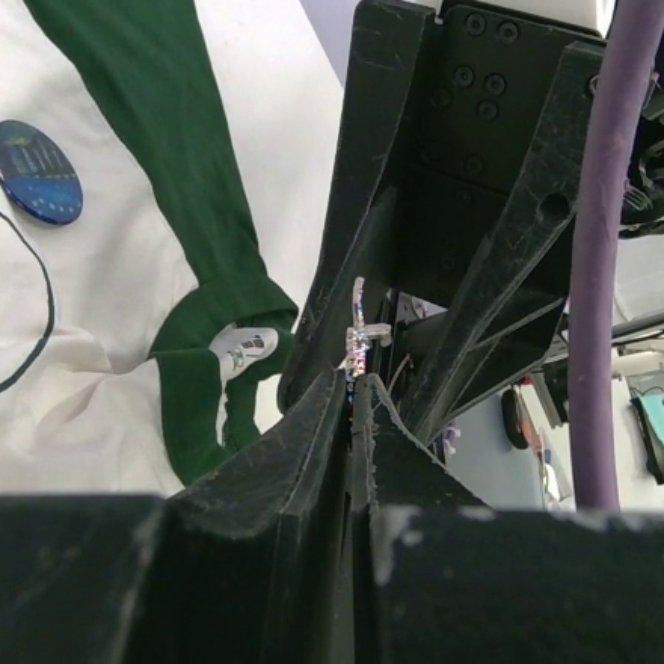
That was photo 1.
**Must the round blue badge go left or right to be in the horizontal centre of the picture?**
Right.

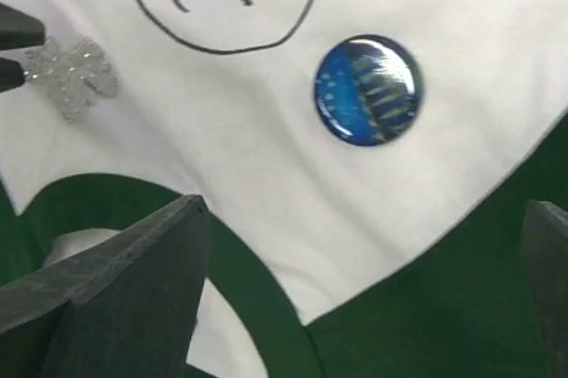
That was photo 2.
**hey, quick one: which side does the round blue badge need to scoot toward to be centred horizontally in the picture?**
Left.

